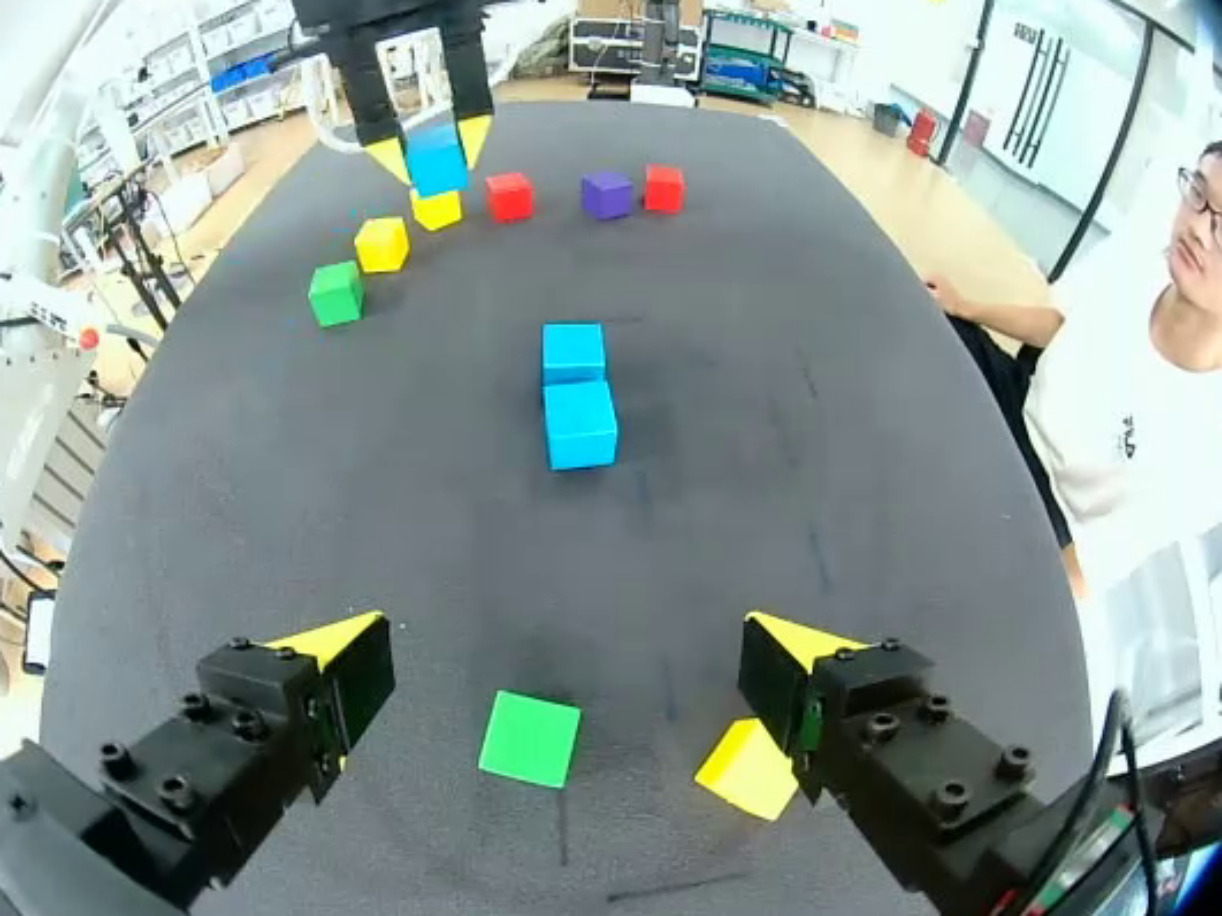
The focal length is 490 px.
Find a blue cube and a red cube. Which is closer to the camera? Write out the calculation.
Blue cube: at (581, 422), depth ≈ 21.6 cm
Red cube: at (509, 192), depth ≈ 34.2 cm
Compare the depths: 21.6 < 34.2
Closer: blue cube
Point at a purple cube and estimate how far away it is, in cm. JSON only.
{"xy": [606, 189], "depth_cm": 34.0}
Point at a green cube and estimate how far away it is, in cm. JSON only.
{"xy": [530, 733], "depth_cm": 14.3}
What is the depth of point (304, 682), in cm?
6.3
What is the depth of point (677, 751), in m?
0.164
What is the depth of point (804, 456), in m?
0.243
